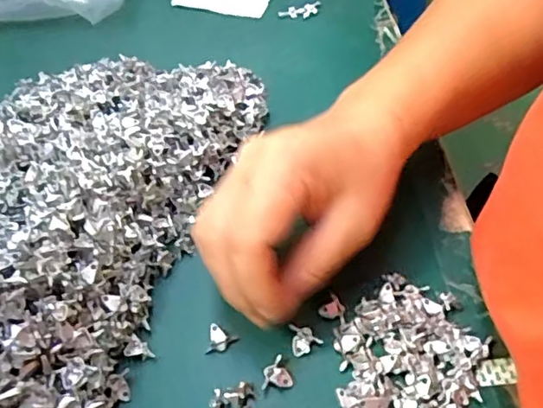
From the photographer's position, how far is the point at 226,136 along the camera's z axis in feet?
1.180

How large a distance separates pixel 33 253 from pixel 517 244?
0.217m

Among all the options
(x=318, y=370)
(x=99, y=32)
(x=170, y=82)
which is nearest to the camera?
(x=318, y=370)

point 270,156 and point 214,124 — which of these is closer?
point 270,156

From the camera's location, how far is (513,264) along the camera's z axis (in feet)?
0.786

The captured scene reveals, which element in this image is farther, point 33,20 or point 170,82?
point 33,20

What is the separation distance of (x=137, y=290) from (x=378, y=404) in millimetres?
132

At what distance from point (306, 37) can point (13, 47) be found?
23.4cm

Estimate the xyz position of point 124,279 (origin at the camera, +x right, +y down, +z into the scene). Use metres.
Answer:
(-0.078, 0.040, 0.300)

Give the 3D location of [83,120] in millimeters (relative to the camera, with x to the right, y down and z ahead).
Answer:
(-116, -52, 350)

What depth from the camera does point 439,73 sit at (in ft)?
0.945

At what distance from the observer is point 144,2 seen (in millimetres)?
460

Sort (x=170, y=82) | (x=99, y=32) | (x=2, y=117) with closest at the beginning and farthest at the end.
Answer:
(x=2, y=117)
(x=170, y=82)
(x=99, y=32)

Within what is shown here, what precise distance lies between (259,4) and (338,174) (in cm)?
26.0

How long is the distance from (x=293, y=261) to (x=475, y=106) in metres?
0.153

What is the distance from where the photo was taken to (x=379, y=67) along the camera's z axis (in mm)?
318

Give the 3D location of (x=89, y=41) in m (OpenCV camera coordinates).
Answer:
(-0.143, -0.127, 0.443)

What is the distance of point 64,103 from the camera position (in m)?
0.360

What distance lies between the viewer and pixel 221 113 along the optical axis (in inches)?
14.40

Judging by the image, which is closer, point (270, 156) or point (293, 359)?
point (270, 156)

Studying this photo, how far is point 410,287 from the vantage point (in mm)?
299

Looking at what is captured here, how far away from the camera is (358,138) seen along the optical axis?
0.876ft

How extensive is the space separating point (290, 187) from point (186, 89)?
174mm
